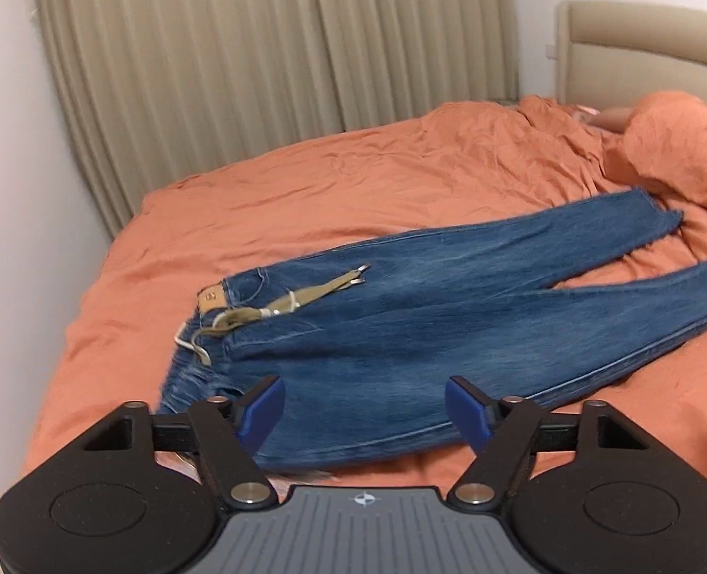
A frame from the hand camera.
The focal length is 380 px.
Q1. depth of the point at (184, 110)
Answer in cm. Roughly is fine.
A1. It's about 142 centimeters away.

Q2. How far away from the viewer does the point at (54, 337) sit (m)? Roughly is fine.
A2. 1.00 meters or so.

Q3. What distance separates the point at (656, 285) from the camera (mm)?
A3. Depth: 453 millimeters.

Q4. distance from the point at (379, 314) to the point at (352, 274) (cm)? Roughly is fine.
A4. Close to 13 centimeters.

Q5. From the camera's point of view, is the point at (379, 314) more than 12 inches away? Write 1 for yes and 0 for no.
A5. 1

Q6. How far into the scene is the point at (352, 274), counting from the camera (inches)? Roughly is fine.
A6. 24 inches or so.

